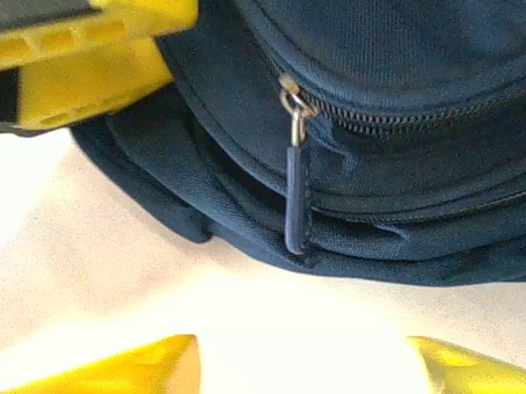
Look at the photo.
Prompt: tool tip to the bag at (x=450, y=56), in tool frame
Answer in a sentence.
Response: The fingertips need to go 1.4 inches to the right, 2.1 inches up and 1.7 inches forward.

